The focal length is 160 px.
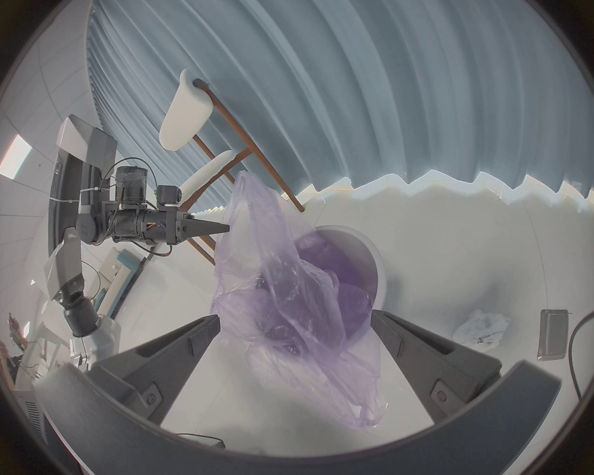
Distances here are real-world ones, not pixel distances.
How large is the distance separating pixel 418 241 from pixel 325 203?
444 millimetres

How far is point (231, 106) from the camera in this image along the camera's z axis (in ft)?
1.922

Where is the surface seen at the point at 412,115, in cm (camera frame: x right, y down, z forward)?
(34.8, -36.6, 35.8)

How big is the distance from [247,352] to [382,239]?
55.5cm

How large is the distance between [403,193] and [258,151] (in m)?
0.578

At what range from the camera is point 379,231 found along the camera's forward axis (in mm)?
503

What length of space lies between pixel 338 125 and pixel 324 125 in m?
0.099

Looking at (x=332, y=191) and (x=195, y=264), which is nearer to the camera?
(x=332, y=191)

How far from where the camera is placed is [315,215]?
0.738m

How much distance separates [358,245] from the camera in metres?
0.246

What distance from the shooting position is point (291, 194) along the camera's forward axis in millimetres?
756

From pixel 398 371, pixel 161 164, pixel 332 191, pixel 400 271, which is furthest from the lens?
pixel 161 164

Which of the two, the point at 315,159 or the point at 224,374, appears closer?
the point at 224,374

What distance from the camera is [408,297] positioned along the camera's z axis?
339 mm

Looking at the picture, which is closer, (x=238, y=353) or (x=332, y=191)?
(x=238, y=353)

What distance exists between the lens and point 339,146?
0.535 meters

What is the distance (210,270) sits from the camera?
97.3cm

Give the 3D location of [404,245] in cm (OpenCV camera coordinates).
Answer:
(31.3, 2.3, 42.7)

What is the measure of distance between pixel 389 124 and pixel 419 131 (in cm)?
10.1

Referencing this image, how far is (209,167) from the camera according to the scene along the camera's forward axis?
47.1cm

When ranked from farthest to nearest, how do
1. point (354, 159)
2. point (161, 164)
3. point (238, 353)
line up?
point (161, 164) > point (354, 159) > point (238, 353)

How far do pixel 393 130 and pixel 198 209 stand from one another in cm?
242.3

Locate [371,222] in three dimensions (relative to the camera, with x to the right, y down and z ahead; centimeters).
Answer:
(26.1, -5.3, 54.3)
